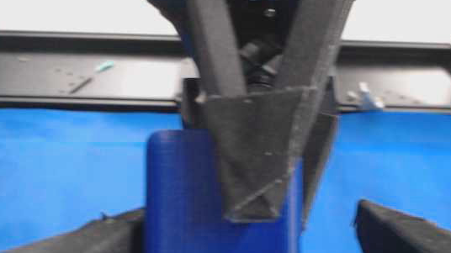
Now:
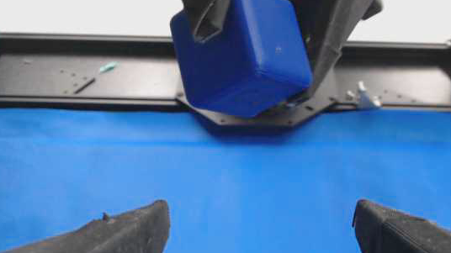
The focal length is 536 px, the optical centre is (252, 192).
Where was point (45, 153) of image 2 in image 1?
[40, 154]
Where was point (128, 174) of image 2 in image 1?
[124, 176]
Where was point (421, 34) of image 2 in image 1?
[424, 33]
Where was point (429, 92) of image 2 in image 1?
[432, 92]
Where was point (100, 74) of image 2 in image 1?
[97, 73]
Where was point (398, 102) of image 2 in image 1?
[400, 104]
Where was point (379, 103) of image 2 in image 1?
[381, 105]
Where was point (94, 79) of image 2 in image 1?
[91, 78]
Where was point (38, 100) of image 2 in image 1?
[33, 100]
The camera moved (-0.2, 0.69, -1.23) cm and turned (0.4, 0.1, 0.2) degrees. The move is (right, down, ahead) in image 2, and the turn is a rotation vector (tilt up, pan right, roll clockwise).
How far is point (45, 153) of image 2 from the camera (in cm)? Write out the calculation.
Match in image 1: (40, 154)
Lens distortion: small
With the camera's turn undone = (40, 154) rotated by (-0.4, -0.1, -0.2) degrees = (39, 158)
Disparity in x = 39 − 45 = -6 px, too small to triangulate
Depth ≈ 60.2 cm
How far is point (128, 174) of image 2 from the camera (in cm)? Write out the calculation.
Match in image 1: (124, 176)
Lens distortion: small
With the camera's turn undone = (124, 176) rotated by (-0.4, -0.1, -0.2) degrees = (123, 180)
Disparity in y = 180 − 174 = 6 px, too small to triangulate
Depth ≈ 57.8 cm
